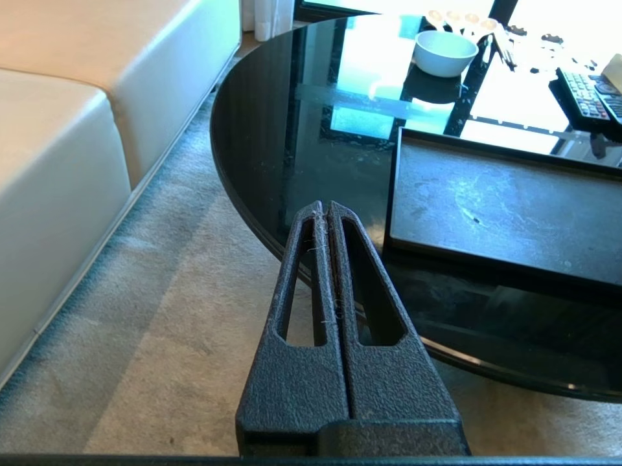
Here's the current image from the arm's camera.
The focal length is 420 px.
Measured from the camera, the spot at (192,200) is 117cm away.
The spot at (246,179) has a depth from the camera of 57cm.
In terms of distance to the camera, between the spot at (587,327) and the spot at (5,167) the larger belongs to the spot at (5,167).
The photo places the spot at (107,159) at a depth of 81cm.
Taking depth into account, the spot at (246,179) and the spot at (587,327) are 43cm apart.
